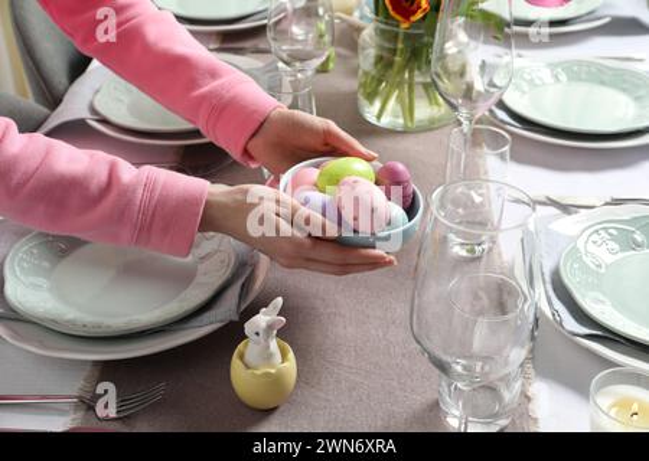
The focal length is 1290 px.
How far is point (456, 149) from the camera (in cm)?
145.7
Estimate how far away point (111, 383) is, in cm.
123.9
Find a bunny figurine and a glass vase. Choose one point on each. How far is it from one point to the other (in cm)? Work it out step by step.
Bunny figurine: at (264, 362), depth: about 120.3 cm
Glass vase: at (398, 77), depth: about 162.5 cm
Offset in the image plane: about 34.9 cm
Depth offset = 162.5 - 120.3 = 42.2 cm
Total distance = sqrt(offset in the image plane^2 + depth offset^2) = sqrt(34.9^2 + 42.2^2) = 54.8 cm
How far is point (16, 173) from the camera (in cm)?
134.2
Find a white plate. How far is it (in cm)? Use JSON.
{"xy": [162, 136], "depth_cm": 163.1}
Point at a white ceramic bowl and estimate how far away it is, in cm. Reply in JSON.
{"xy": [377, 238], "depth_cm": 132.7}
